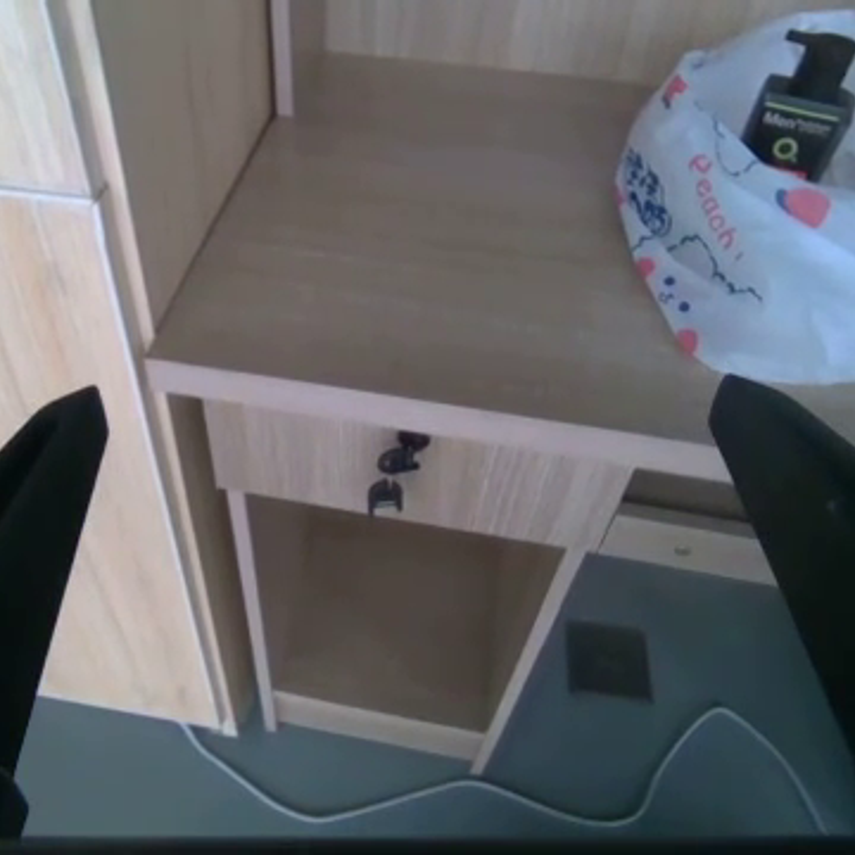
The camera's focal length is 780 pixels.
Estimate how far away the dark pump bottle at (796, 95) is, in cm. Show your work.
True size ≈ 5.8 cm
Edges: (767, 82), (849, 119)
Size in pixels = √((849 - 767)² + (119 - 82)²) = 90 px
Distance = focal length · true size / size in pixels = 780 · 5.8 / 90 = 50.3 cm
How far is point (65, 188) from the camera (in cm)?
39.4
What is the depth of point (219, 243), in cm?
54.4
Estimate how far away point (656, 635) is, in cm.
107.0
